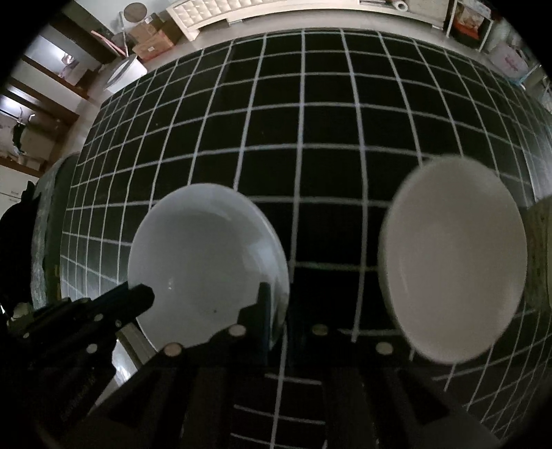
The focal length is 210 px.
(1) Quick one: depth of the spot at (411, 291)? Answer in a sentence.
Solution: The spot at (411, 291) lies at roughly 12 cm from the camera.
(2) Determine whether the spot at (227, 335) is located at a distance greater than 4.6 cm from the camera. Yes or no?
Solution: yes
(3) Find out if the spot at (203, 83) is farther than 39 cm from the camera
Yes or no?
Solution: no
